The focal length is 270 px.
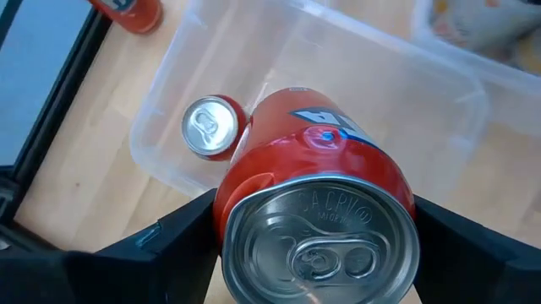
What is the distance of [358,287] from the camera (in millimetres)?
83

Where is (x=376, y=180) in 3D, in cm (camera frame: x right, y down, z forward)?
(2.9, 0.7, 7.6)

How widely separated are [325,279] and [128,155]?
392 mm

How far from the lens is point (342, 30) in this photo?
1.250 ft

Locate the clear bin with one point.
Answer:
[439, 93]

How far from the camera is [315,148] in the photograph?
81mm

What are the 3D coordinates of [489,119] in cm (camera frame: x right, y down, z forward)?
(29.1, -4.8, 36.2)

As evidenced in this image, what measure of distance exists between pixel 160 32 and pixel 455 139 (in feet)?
1.452

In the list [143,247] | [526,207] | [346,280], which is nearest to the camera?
[143,247]

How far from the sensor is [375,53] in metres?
0.376

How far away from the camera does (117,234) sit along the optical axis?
39.7cm

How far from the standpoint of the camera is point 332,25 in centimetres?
38.2

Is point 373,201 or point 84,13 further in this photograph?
point 84,13

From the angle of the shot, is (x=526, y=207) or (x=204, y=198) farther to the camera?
(x=526, y=207)

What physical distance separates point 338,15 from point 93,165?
0.416 metres

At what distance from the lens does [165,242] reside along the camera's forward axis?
64 mm

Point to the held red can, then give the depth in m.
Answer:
(317, 212), 0.077 m

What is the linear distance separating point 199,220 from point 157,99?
1.197 feet

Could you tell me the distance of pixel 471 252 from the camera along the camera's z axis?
63 mm
